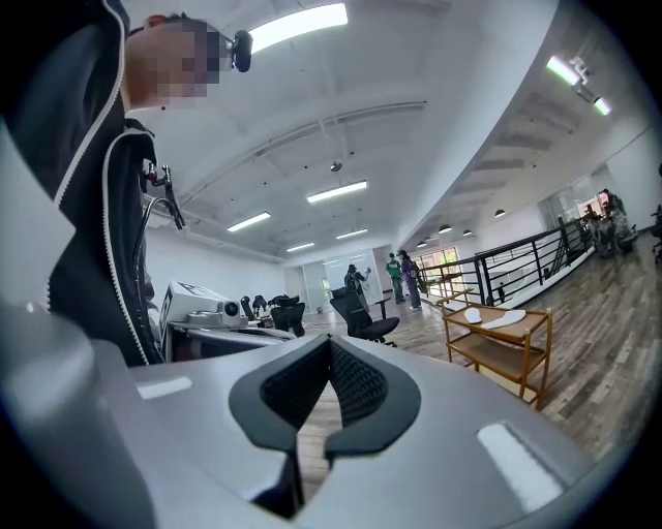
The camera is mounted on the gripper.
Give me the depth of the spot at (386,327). 171 centimetres
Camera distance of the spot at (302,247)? 603 centimetres
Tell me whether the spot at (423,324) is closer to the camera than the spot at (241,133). No
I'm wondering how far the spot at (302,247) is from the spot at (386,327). 484 centimetres
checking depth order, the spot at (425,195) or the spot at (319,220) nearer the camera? The spot at (425,195)
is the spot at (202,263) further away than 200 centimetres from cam Yes
